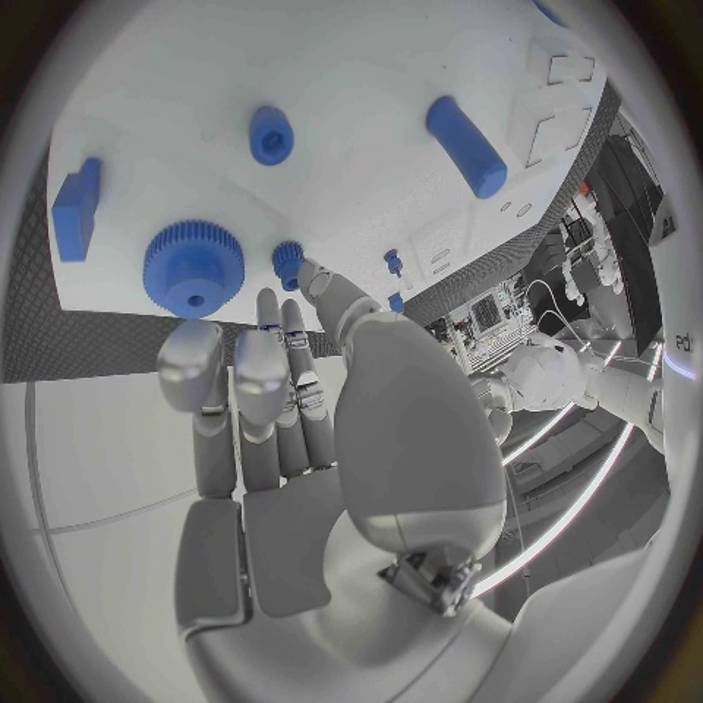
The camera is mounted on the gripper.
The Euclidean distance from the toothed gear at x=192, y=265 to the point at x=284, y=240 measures 59 mm.
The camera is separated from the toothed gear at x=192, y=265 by 78 mm.
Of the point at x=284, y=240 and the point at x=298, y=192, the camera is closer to the point at x=298, y=192.
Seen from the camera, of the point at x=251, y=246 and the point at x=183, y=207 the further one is the point at x=251, y=246.
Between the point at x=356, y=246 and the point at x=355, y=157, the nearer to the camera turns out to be the point at x=355, y=157.
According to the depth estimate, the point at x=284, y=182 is 80 mm from the camera.
